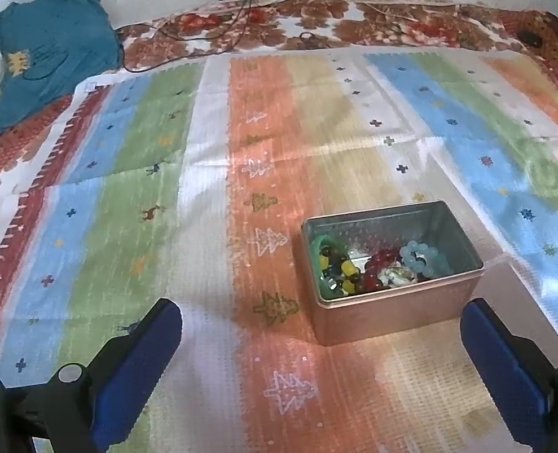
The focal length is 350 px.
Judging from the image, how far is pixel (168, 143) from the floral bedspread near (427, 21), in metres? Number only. 0.840
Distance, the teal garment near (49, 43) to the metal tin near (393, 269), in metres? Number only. 1.036
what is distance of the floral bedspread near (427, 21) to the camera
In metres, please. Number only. 0.834
